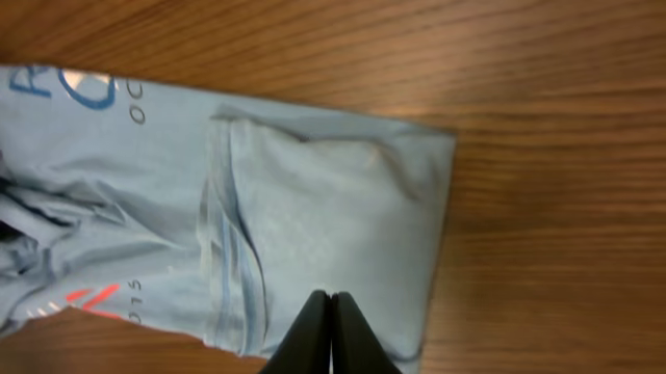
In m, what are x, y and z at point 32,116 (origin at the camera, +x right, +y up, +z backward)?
(-0.255, 0.059, -0.287)

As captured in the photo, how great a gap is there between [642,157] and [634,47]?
5.8 centimetres

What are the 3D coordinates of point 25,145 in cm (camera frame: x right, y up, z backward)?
(-26.8, 3.5, -29.4)

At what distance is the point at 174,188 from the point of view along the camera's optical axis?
10.78 inches

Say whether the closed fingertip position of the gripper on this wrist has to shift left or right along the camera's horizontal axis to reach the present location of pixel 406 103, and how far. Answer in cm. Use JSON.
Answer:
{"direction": "right", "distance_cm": 4.8}

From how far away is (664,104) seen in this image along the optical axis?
0.568 feet

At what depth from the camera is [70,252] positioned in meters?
0.314

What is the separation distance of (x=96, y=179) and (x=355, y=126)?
0.230 metres

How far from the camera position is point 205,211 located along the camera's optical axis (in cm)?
26.8

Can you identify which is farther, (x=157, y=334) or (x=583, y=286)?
(x=157, y=334)

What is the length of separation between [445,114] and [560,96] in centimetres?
6.1

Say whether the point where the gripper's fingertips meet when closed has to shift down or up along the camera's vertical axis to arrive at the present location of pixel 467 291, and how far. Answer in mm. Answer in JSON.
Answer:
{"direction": "down", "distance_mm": 36}

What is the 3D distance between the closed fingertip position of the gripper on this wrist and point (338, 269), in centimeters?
15.3

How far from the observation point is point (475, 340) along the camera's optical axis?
23.2cm

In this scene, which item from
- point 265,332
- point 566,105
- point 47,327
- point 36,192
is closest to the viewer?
point 566,105

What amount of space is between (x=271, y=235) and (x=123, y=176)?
0.139 m

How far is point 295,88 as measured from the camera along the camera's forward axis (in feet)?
0.751

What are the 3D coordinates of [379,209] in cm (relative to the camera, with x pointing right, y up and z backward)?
(3.3, -1.6, -22.5)

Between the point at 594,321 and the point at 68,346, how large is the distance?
0.491 m

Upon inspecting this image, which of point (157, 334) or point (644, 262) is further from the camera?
point (157, 334)

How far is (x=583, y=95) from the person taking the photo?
18.2 centimetres

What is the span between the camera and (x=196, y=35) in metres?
0.241

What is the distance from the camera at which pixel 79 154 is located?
28.6 centimetres

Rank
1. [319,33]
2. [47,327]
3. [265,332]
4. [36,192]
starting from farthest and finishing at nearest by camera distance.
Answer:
1. [47,327]
2. [36,192]
3. [265,332]
4. [319,33]

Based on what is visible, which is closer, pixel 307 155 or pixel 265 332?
pixel 307 155

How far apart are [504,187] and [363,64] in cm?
11.5

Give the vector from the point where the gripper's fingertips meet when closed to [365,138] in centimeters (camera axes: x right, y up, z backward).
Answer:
(2.4, 6.6, -12.7)
